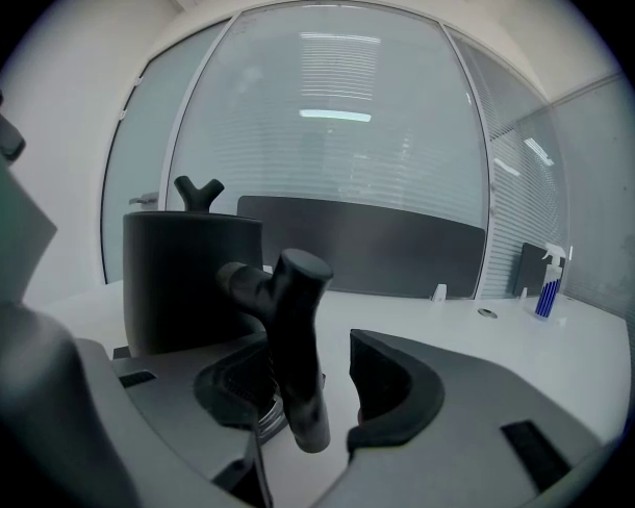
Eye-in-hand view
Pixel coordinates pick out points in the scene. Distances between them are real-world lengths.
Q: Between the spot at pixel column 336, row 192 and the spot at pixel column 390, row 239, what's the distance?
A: 20.3 centimeters
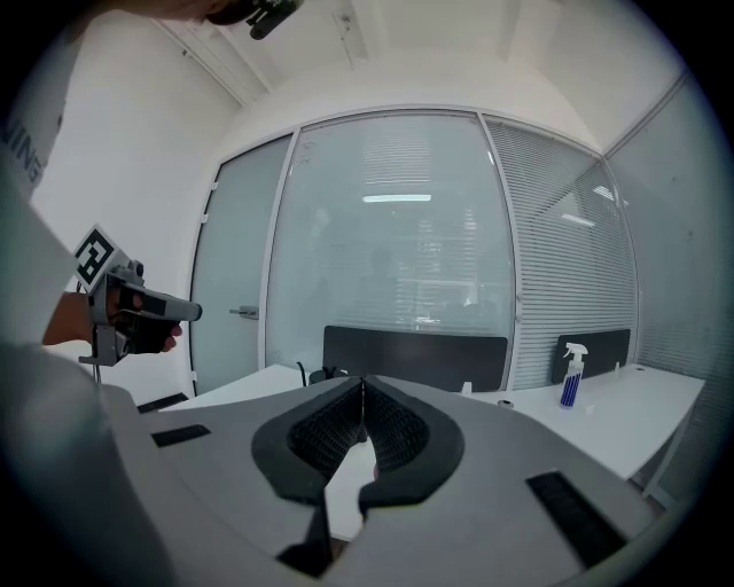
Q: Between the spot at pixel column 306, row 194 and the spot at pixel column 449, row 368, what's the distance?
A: 113.7 centimeters
